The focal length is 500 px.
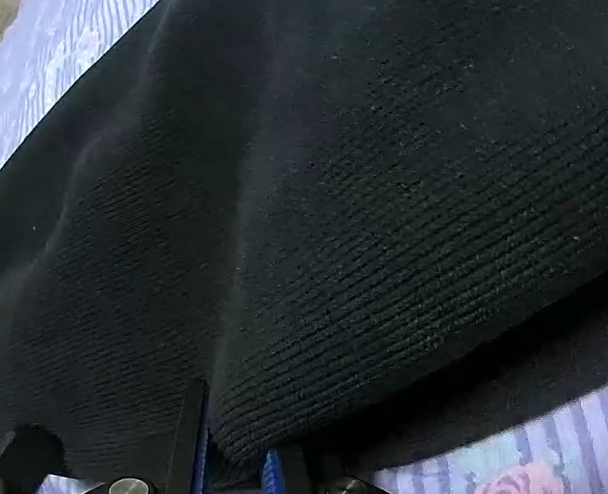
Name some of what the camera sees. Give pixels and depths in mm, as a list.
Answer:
- pants (472, 66): 73 mm

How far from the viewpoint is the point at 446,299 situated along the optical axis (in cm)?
7.1

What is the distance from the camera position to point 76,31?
33.9 centimetres

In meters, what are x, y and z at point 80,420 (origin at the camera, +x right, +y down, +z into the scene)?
(-0.061, 0.049, 0.123)

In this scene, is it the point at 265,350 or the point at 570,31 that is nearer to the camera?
the point at 570,31

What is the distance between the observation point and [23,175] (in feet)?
0.495

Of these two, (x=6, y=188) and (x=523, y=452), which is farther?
(x=6, y=188)

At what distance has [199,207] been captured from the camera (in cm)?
11.4

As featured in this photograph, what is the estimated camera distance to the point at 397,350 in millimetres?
76

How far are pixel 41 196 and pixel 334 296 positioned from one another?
114 mm

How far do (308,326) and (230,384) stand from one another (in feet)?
0.073

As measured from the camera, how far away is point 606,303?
77mm

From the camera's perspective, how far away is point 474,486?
0.292ft

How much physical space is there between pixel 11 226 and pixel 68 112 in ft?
0.147

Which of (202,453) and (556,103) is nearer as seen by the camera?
(556,103)

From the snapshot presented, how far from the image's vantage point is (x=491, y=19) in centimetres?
7.3

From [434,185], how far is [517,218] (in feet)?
0.044

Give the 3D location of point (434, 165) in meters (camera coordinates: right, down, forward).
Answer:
(0.020, -0.012, 0.073)
